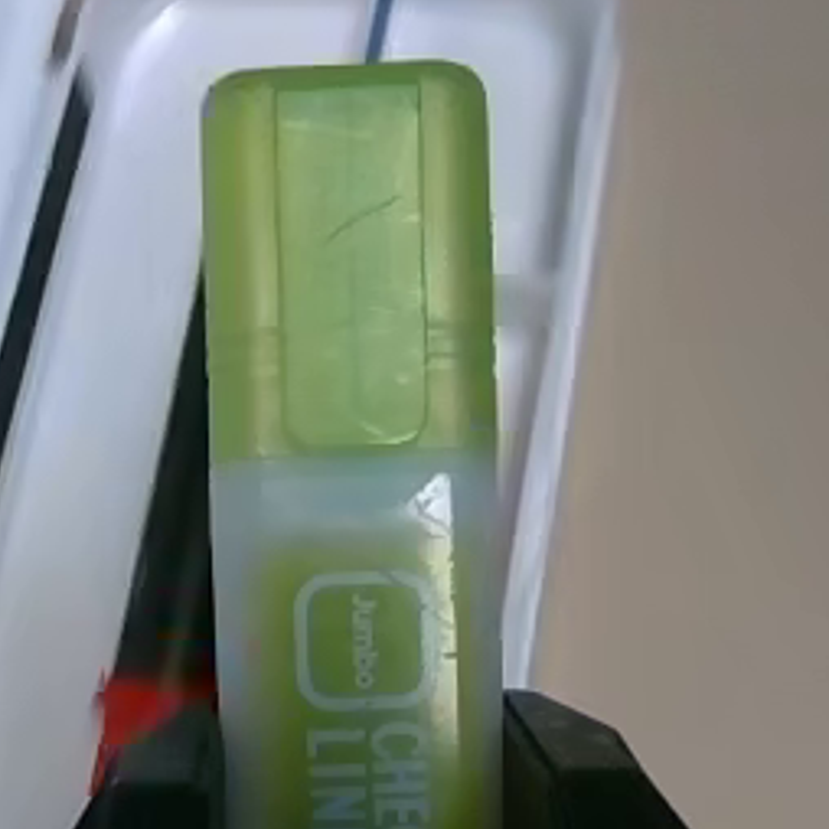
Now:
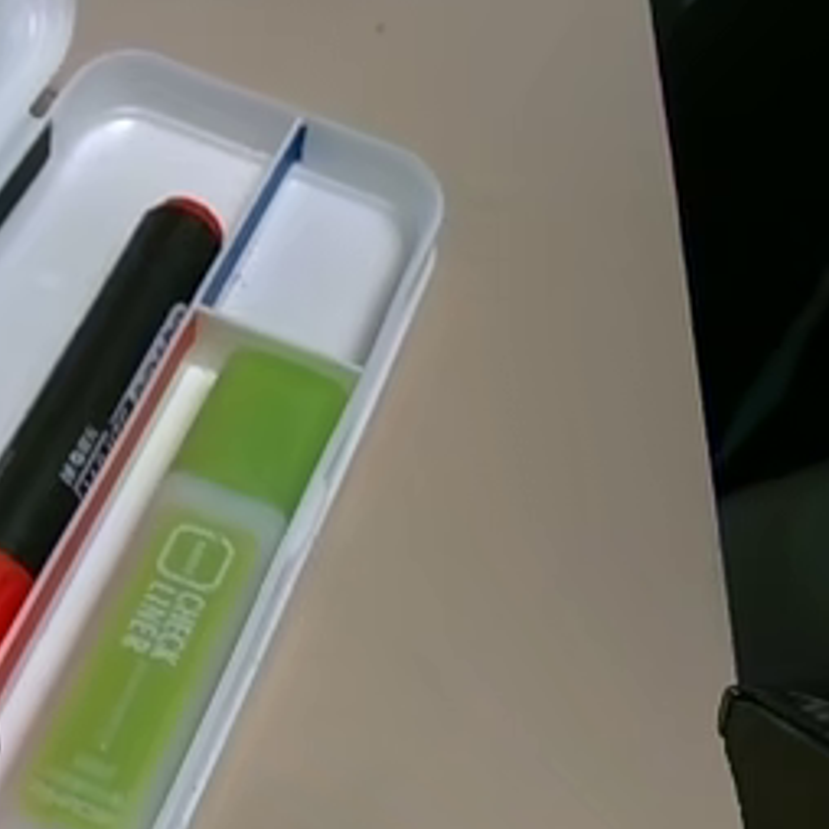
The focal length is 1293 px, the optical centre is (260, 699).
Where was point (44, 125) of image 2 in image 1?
[73, 69]
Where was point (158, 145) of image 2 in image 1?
[218, 22]
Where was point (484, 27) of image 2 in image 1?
out of view
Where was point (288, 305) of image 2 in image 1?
hidden
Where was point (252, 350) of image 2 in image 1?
hidden
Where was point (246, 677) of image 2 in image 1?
hidden
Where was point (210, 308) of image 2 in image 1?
hidden
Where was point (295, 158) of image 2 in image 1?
out of view
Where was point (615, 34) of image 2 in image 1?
out of view
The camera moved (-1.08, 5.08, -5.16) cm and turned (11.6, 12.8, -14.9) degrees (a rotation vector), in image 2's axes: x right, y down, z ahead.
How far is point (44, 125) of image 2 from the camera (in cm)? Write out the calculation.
In image 1: (73, 69)
Lens distortion: small
Corrected for the turn = (73, 69) rotated by (-11.6, -12.8, 14.9) degrees = (-73, 285)
Parallax in y = 285 − 125 = 160 px
Pixels from centre = 285 − 699 = -414 px
Depth = (focal length × move down − pixels from centre × move ahead) ÷ parallax = (1293 × 5.08 − (-414) × (-5.16)) ÷ 160 = (6568.44 − 2136.24) ÷ 160 = 4432.2 ÷ 160 = 27.7 cm
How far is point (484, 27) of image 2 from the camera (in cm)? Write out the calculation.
In image 1: out of view, so can't triangulate
Depth ≈ 33.9 cm
